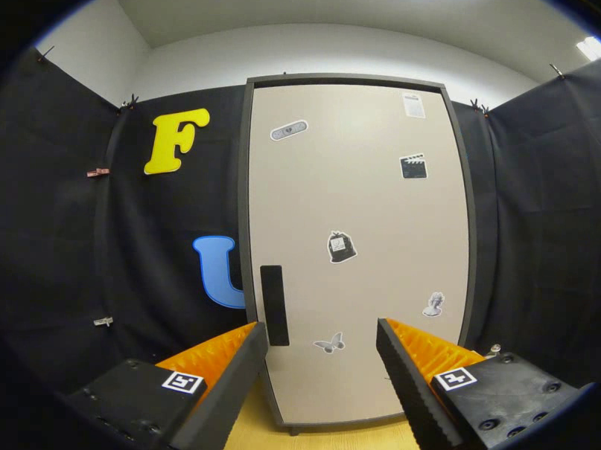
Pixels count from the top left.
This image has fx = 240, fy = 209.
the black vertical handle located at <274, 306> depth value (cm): 32
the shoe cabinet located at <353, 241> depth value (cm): 32
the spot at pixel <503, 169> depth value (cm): 77
